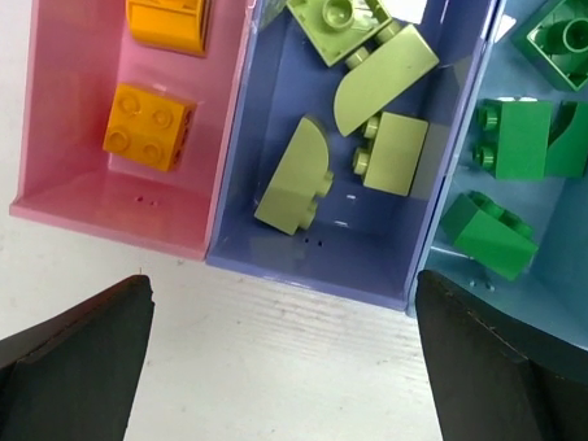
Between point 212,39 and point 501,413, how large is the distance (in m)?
0.202

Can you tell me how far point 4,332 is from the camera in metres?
0.288

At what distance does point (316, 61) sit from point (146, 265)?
13.5cm

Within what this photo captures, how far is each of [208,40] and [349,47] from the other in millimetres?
67

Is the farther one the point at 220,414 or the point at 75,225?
the point at 220,414

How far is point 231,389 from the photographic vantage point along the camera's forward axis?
0.934 feet

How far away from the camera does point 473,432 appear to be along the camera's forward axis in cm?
10.1

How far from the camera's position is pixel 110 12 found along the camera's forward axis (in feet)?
0.722

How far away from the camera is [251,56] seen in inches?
6.63

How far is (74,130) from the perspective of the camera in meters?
0.213

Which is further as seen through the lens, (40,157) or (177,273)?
(177,273)

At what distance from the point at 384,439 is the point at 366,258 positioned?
0.128 m

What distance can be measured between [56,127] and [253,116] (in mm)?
77

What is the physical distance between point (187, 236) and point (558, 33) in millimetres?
167

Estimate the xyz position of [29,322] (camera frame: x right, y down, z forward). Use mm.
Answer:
(-147, 57, 285)

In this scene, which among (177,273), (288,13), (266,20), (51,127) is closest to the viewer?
(266,20)

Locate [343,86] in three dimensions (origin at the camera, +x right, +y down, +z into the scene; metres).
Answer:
(0.020, -0.053, 0.203)

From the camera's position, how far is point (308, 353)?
0.275 m

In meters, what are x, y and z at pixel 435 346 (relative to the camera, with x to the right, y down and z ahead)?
(0.035, 0.031, 0.127)

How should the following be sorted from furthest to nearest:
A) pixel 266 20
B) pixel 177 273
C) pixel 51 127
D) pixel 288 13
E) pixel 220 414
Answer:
pixel 220 414 → pixel 177 273 → pixel 288 13 → pixel 51 127 → pixel 266 20

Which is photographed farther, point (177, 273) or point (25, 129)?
point (177, 273)

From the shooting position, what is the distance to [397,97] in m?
0.231

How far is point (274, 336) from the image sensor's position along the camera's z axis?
27.4cm
